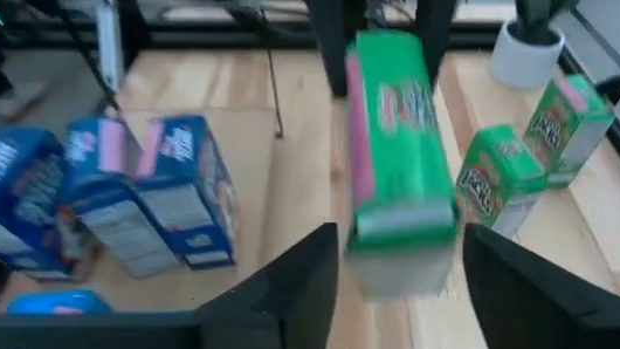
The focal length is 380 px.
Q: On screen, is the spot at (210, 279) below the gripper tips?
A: yep
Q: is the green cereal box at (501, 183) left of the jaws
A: nope
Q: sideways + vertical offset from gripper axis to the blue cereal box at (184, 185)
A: left by 13.7 centimeters and down by 4.2 centimeters
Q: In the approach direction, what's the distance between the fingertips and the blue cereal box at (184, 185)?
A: 14.6 centimeters
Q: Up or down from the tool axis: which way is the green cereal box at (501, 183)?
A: down
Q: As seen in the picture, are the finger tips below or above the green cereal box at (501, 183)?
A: below
